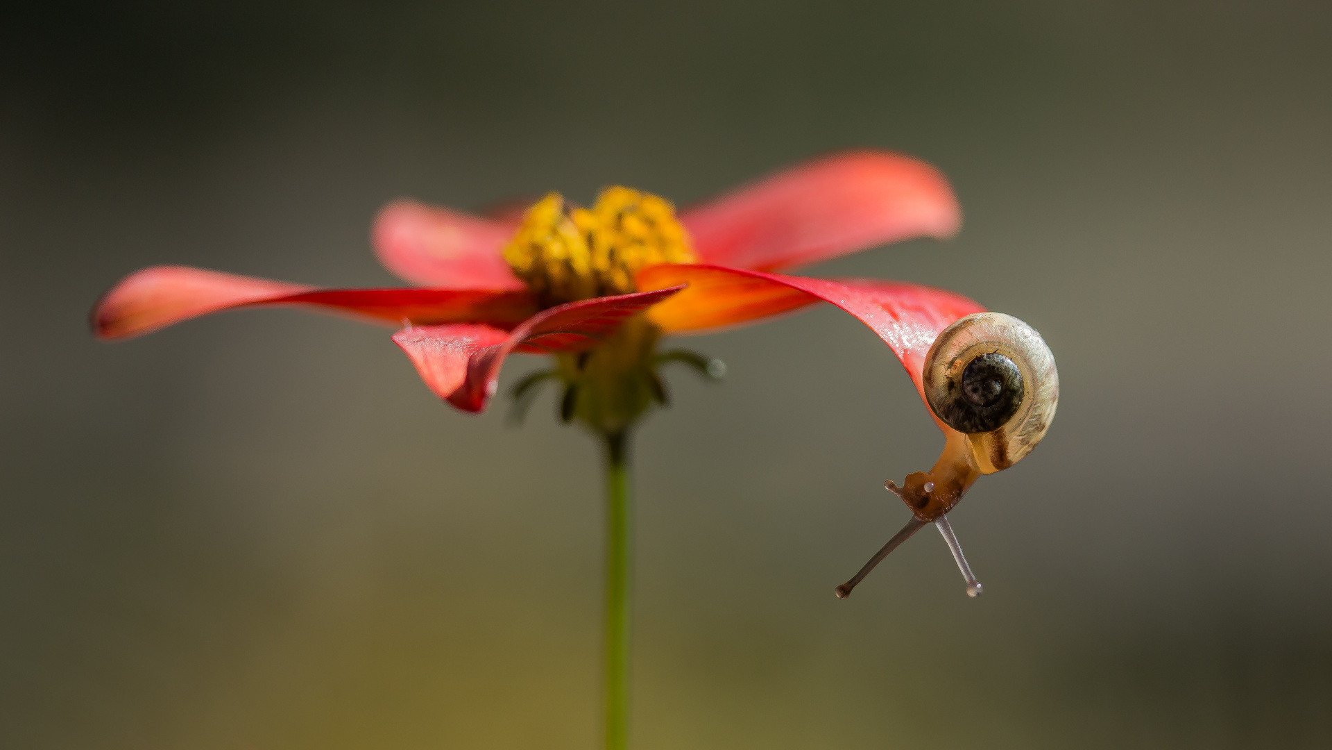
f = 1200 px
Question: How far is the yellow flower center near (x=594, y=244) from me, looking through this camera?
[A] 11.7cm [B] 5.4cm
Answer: [B] 5.4cm

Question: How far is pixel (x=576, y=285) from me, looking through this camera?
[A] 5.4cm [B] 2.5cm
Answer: [A] 5.4cm

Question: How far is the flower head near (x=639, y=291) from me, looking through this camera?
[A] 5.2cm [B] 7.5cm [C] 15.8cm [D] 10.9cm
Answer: [A] 5.2cm

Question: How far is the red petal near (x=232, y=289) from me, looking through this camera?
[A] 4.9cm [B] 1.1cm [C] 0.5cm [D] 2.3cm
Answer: [A] 4.9cm

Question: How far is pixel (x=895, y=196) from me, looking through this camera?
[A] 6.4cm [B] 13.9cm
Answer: [A] 6.4cm

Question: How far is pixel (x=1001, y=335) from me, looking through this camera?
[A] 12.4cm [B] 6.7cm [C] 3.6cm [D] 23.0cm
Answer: [C] 3.6cm

